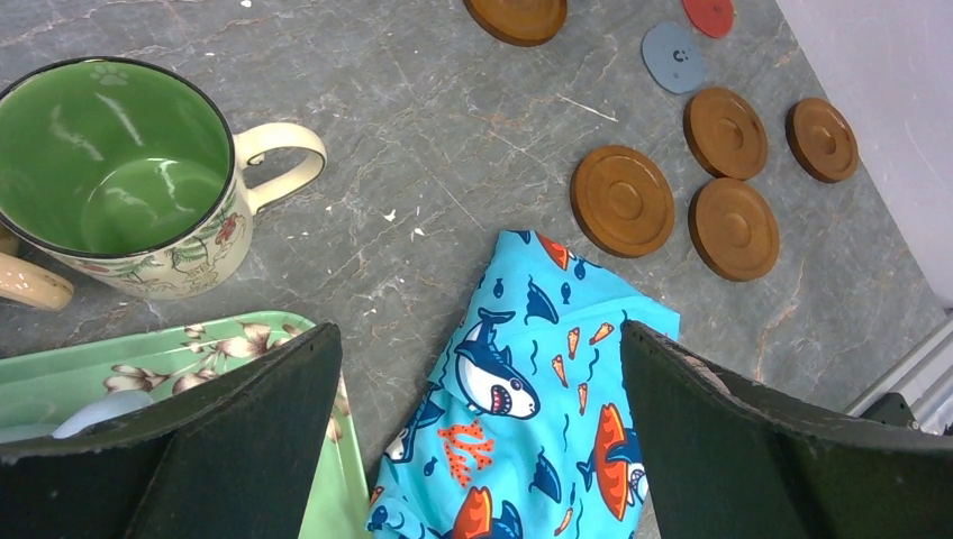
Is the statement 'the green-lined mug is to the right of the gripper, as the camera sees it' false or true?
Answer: false
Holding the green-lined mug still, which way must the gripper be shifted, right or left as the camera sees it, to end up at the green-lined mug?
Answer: left
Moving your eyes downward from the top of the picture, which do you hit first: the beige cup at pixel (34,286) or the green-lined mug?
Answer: the green-lined mug
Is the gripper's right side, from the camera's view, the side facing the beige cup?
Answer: no
